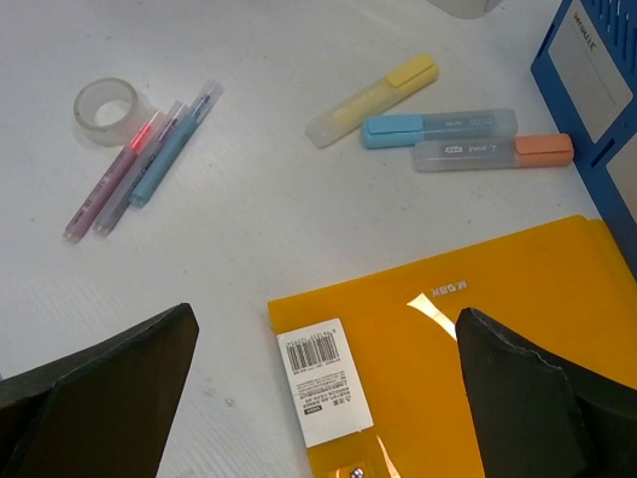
In the image, does the blue pen @ 212,91 appear up or down from the pink pen @ 105,187?
A) up
B) down
A) up
Relative to the blue pen @ 212,91, tell me if the pink pen @ 105,187 is right or left in the image.
A) left
B) right
A) left
do the fingertips undershoot the pink pen @ 105,187 when the gripper goes 27 cm forward?
A) No
B) Yes
A) No
